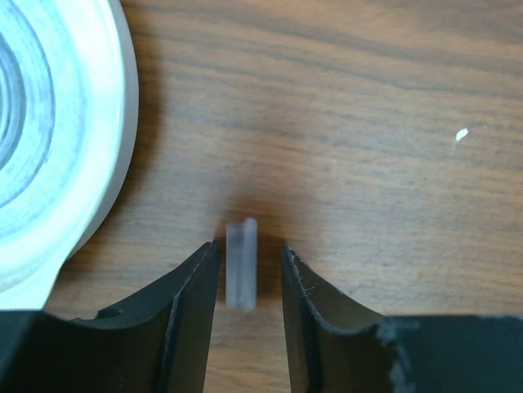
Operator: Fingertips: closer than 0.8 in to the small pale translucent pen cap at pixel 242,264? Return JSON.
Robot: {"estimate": true}
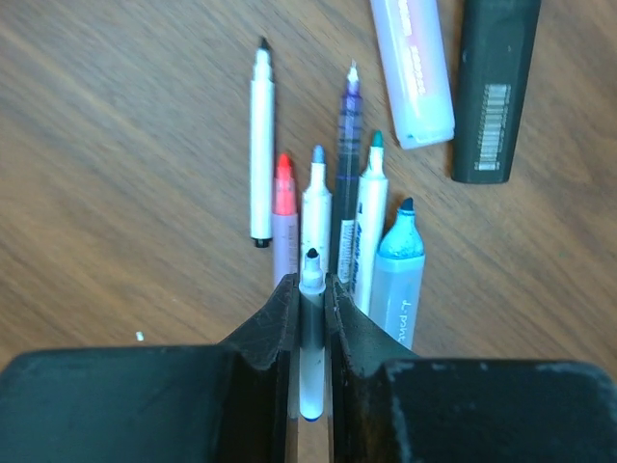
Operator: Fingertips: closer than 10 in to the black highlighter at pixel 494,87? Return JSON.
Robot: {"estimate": true}
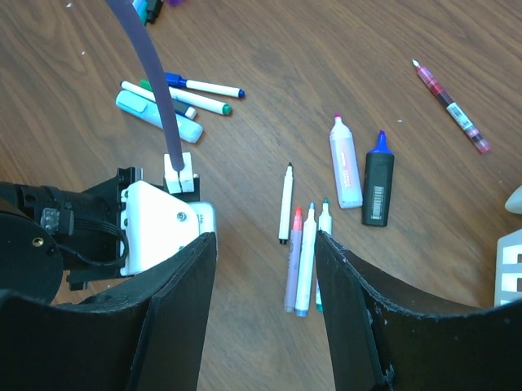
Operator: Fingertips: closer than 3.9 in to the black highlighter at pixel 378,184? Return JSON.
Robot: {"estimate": false}
